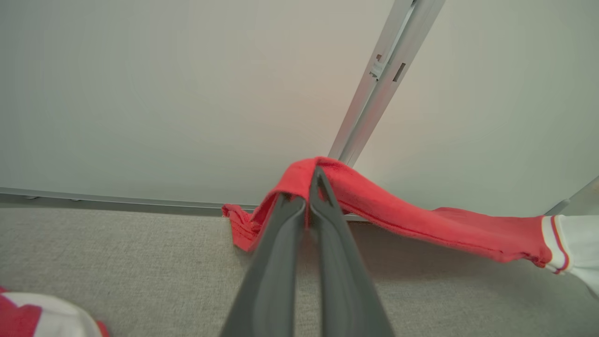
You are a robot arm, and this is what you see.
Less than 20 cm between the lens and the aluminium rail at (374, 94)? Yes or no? No
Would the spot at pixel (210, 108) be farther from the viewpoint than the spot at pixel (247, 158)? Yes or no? No
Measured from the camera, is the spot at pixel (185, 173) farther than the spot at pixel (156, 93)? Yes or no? Yes
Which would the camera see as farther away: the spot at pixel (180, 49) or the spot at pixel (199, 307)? The spot at pixel (180, 49)
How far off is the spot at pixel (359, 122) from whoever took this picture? About 46.2 cm
